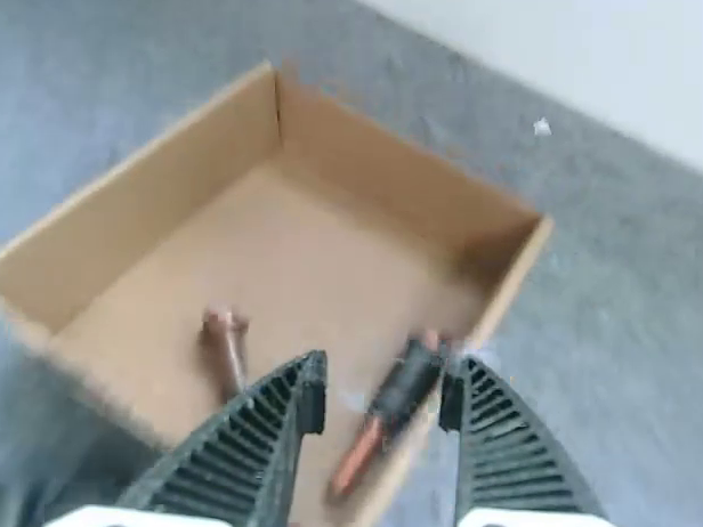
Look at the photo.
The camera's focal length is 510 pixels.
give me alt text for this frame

Blurry view past black ribbed gripper fingers into an open box holding two slim objects, on a grey surface.

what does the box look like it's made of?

brown cardboard

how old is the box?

can't tell from a photo

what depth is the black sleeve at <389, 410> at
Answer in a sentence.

That's 19.4 cm.

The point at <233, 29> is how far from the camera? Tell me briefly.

Around 34.3 cm.

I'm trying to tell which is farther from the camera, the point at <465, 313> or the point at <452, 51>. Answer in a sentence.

The point at <452, 51> sits farther back.

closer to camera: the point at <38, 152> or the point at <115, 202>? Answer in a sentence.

The point at <115, 202> is the nearer one.

